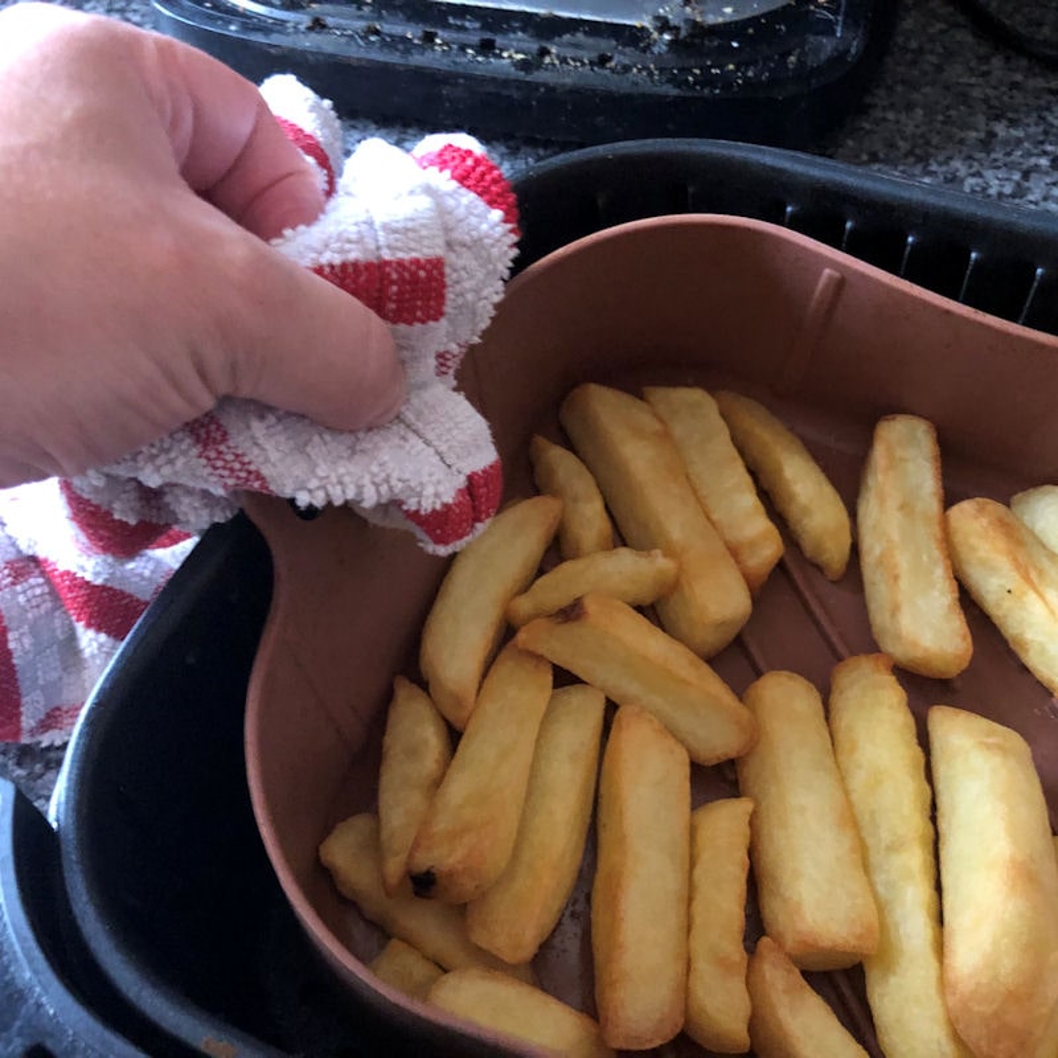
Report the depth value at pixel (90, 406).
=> approx. 27.5 centimeters
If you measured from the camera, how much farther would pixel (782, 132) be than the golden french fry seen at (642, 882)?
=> approx. 11.0 centimeters
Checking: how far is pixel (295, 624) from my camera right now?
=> approx. 35.0 centimeters
